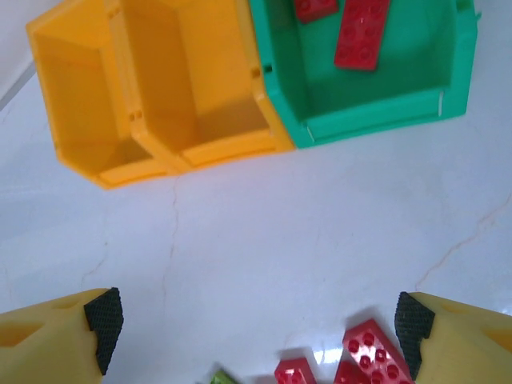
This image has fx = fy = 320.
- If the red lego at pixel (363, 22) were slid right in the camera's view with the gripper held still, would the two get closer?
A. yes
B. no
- B. no
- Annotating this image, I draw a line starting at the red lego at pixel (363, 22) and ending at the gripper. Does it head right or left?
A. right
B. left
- B. left
